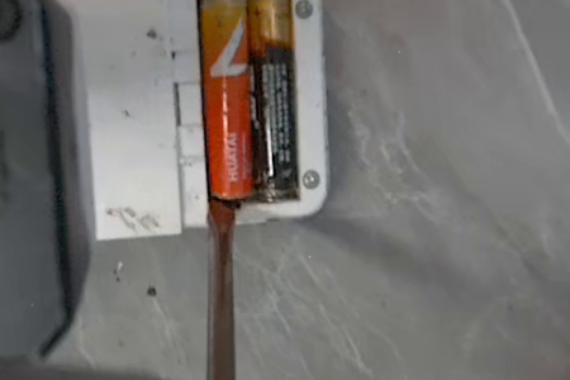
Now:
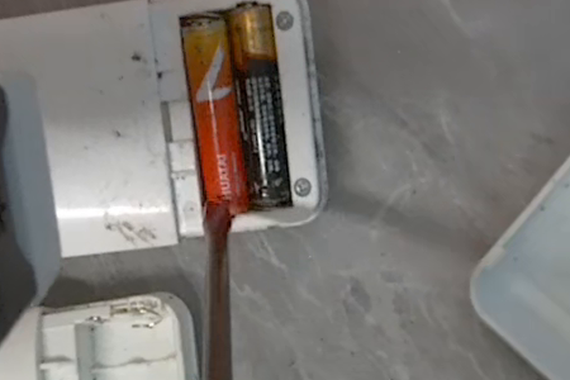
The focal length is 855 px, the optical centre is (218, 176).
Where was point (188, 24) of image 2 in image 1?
moved
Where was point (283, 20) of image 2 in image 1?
moved
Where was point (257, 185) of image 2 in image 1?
moved
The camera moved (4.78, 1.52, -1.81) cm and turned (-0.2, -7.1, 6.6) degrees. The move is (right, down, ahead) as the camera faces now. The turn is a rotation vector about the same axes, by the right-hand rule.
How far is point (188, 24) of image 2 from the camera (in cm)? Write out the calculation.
Same point in image 1: it moved, so can't triangulate
Estimated depth ≈ 19.8 cm
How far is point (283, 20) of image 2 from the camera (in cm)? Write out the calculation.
Same point in image 1: it moved, so can't triangulate
Estimated depth ≈ 19.9 cm
